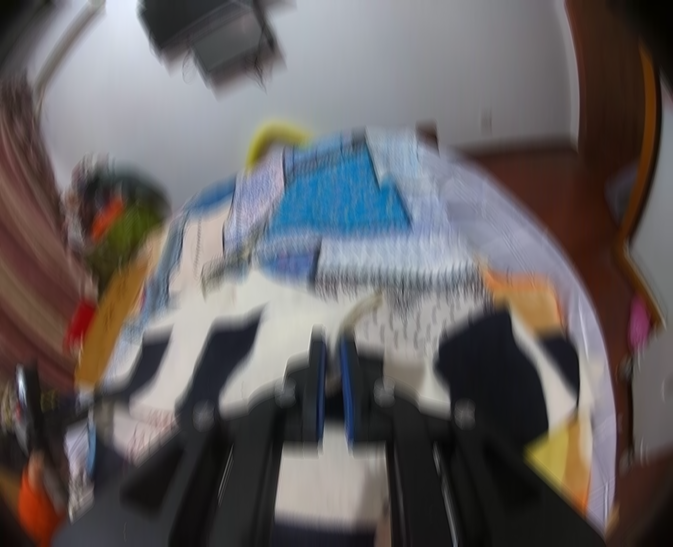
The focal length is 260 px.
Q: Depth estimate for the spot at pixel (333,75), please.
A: ~1034 mm
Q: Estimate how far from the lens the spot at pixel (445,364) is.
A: ~212 mm
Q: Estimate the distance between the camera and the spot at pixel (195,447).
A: ~52 mm
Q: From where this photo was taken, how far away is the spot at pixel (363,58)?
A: ~960 mm
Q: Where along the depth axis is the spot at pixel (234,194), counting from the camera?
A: ~697 mm
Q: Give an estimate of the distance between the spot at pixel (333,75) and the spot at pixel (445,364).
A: ~1396 mm
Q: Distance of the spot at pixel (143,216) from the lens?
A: ~1409 mm
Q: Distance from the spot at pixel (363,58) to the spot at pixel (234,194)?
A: ~1019 mm
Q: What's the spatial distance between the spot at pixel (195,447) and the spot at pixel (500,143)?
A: ~1914 mm
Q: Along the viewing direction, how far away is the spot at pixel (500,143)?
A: ~1254 mm
